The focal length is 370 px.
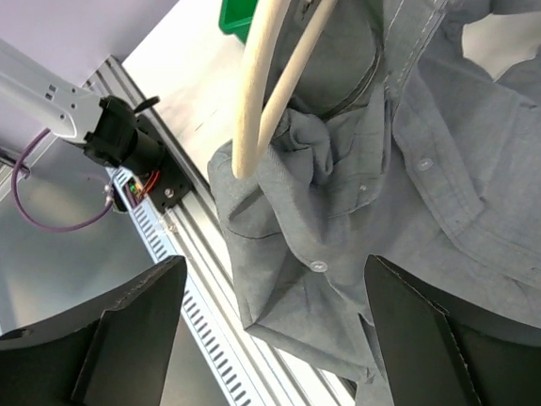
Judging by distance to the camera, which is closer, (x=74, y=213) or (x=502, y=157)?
(x=502, y=157)

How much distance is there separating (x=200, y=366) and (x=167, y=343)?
384 mm

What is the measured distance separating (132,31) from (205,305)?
597mm

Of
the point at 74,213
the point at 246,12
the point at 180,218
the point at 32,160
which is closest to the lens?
the point at 180,218

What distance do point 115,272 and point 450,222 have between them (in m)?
0.488

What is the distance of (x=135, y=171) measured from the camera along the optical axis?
22.92 inches

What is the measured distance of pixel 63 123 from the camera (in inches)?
17.14

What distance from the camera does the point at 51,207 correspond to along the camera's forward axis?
705mm

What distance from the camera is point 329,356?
34.6 cm

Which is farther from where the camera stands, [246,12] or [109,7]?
[109,7]

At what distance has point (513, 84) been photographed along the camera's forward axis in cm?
37.0

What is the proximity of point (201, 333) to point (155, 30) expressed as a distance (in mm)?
586

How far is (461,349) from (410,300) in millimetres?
27

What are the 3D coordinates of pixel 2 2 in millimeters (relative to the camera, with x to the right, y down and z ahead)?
(-440, -329, 618)

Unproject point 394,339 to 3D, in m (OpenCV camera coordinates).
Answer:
(0.038, 0.041, 0.109)

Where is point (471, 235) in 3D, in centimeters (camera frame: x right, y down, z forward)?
(19.2, 3.1, 34.4)

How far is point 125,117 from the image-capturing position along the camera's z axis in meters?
0.507

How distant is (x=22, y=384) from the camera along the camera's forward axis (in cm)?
5.5

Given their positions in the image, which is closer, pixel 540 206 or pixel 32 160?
pixel 540 206

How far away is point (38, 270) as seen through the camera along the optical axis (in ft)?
2.188

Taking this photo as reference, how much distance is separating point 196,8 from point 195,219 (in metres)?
0.418

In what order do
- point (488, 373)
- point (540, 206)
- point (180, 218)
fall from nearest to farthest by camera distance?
1. point (488, 373)
2. point (540, 206)
3. point (180, 218)

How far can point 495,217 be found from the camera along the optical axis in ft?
1.116
